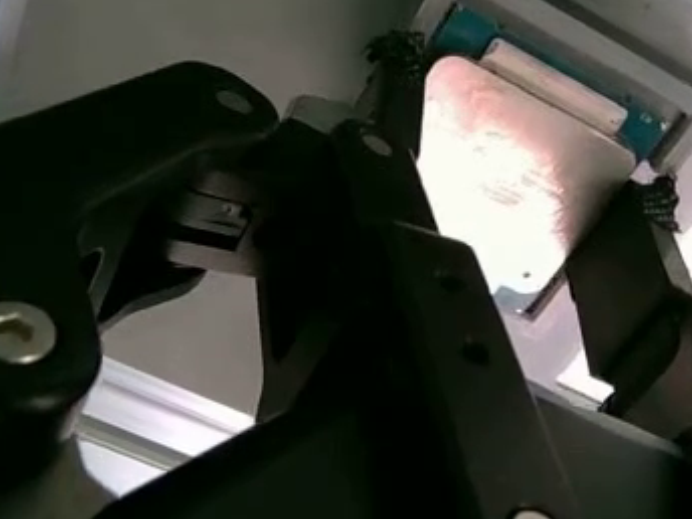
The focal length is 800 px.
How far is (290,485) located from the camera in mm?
69

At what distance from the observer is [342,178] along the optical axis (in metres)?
0.10

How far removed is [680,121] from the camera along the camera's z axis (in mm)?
142

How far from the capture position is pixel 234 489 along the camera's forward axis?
67mm

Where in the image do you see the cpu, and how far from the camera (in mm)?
(507, 184), 146 mm

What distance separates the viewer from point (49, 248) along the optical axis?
0.255 ft

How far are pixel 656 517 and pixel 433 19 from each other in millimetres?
91

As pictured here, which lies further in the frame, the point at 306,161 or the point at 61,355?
the point at 306,161

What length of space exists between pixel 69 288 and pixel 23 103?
0.11 meters

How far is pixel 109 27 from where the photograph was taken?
6.36 inches

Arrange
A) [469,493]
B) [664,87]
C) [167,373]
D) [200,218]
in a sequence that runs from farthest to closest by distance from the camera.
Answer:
[167,373], [664,87], [200,218], [469,493]

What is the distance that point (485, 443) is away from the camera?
0.227 ft

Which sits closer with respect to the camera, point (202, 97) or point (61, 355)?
point (61, 355)

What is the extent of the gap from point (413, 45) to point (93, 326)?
0.08m

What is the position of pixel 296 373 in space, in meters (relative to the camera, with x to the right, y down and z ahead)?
(-0.006, 0.014, 0.101)

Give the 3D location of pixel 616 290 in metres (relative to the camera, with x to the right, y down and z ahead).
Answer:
(0.047, 0.006, 0.136)

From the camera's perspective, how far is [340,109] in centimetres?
12.6

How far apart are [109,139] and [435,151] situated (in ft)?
0.22
